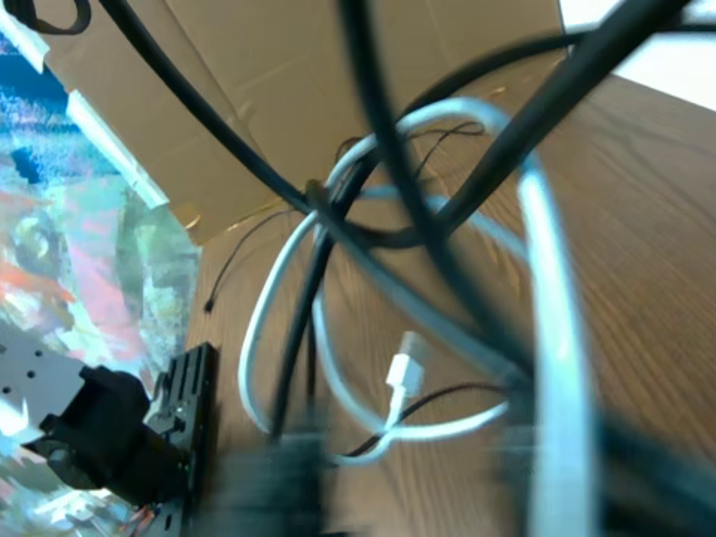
What distance separates the spot at (197,261) from the camera?
1. 103.2 centimetres
2. 61.1 centimetres
1. 103.2 centimetres
Calculate the distance from the spot at (46,87) to the spot at (197,261).
1. 25.1 centimetres
2. 61.1 centimetres
3. 95.3 centimetres
4. 39.2 centimetres
4. 39.2 centimetres
Let me know whether the spot at (318,26) is farther from the camera than 100 centimetres.
1. Yes
2. No
2. No
Is the spot at (615,217) less than 70 centimetres away from where the picture was taken?
1. Yes
2. No
1. Yes
depth of the spot at (155,106)
1. 85.3 centimetres
2. 157.3 centimetres
1. 85.3 centimetres
The spot at (46,87) — depth?
1. 82.0 centimetres
2. 168.2 centimetres
1. 82.0 centimetres
Compute the norm of the vector from the spot at (302,112) to the spot at (524,63).
1. 42.9 centimetres
2. 70.3 centimetres
1. 42.9 centimetres
the depth at the spot at (302,112)?
1. 40.5 centimetres
2. 195.9 centimetres
3. 430.8 centimetres
4. 89.0 centimetres
4. 89.0 centimetres
